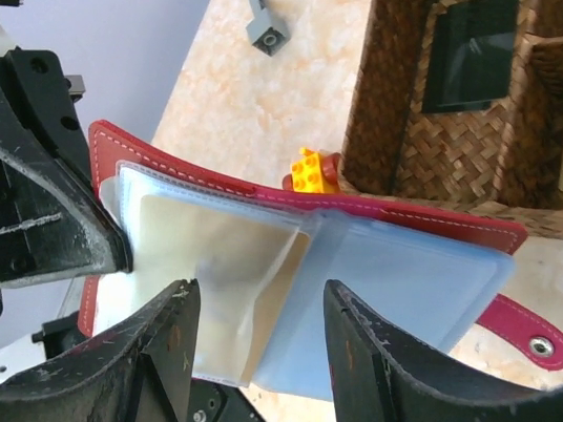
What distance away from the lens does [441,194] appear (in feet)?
1.159

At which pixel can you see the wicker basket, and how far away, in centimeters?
(454, 181), 34.8 centimeters

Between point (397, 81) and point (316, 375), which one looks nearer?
point (316, 375)

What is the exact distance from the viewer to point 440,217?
0.496 feet

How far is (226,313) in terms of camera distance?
0.529 feet

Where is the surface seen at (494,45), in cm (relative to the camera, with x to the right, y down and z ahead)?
(15.9, -12.4, 34.6)

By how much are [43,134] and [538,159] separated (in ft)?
0.947

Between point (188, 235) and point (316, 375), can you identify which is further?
point (316, 375)

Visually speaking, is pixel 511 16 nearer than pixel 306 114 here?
Yes

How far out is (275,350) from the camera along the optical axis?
0.569 ft

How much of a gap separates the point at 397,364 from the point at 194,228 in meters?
0.081

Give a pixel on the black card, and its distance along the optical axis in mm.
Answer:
[470, 49], 358 mm

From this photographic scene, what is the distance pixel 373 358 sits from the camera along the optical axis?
0.273 feet

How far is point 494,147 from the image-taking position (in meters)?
0.332

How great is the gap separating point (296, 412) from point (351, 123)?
0.258 m

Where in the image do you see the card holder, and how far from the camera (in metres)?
(412, 223), 0.150 metres

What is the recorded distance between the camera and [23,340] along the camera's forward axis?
418 millimetres

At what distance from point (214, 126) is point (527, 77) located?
37.7 cm

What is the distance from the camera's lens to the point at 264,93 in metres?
0.518

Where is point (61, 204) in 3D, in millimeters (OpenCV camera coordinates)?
(-80, -2, 163)
